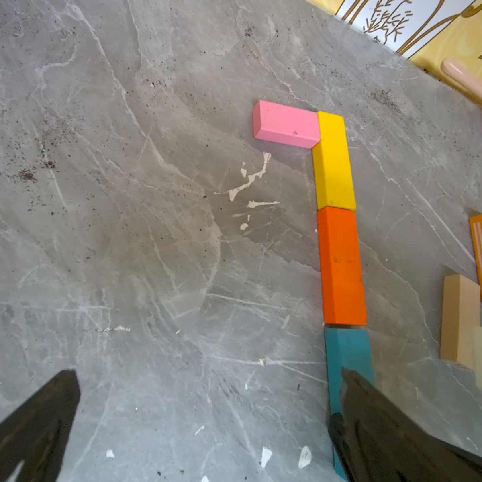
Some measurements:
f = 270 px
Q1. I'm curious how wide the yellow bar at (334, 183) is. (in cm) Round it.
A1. 3 cm

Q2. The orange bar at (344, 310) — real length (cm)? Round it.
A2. 9 cm

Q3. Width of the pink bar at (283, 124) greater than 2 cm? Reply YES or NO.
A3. YES

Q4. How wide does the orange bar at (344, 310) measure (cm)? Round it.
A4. 3 cm

